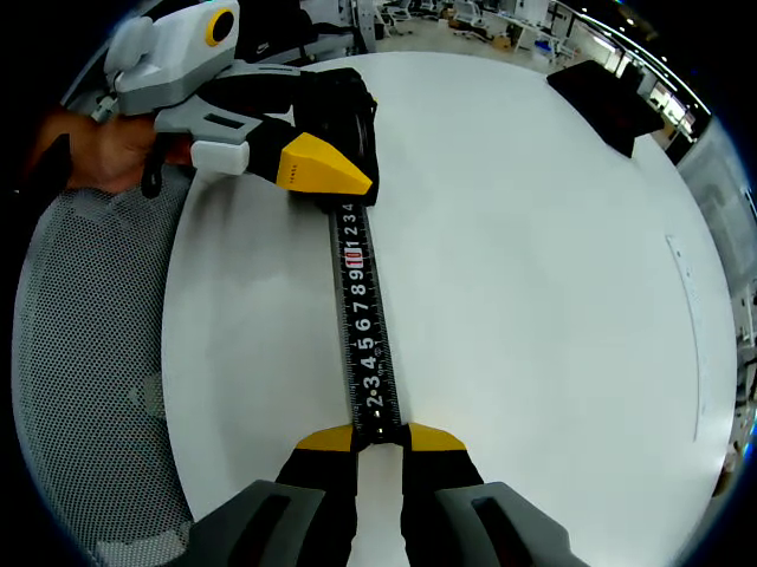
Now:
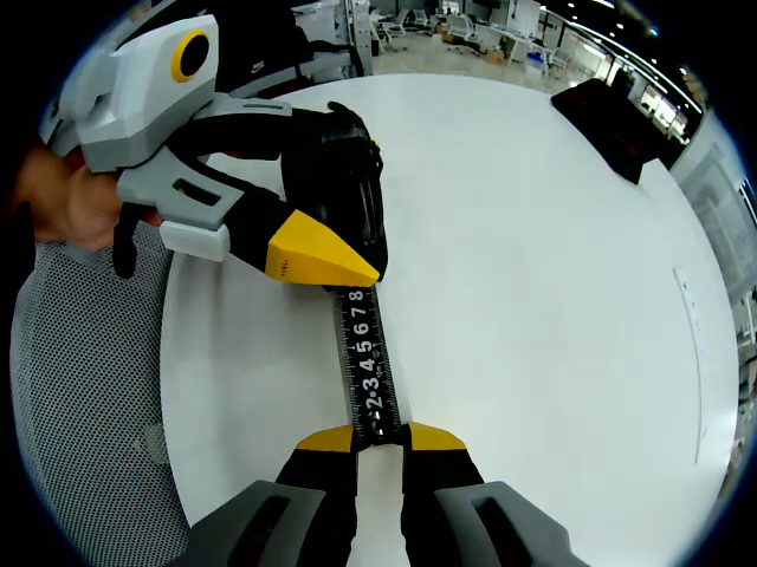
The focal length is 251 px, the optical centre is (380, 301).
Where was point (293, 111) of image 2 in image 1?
[301, 72]
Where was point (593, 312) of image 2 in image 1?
[579, 256]
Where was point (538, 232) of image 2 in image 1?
[524, 182]
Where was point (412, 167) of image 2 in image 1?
[407, 126]
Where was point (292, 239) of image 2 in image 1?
[301, 149]
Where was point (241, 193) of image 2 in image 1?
[261, 121]
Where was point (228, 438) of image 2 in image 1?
[222, 359]
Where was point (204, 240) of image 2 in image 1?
[228, 152]
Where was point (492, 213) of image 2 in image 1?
[480, 164]
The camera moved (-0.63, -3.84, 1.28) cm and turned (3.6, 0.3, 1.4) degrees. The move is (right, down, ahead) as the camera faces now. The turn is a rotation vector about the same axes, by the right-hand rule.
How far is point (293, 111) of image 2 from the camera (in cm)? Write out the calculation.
Same point in image 1: (301, 72)
Lens distortion: too large to triangulate
Estimated depth ≈ 12.2 cm
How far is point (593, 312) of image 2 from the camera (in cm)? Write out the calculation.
Same point in image 1: (579, 256)
Lens distortion: too large to triangulate
Estimated depth ≈ 14.0 cm
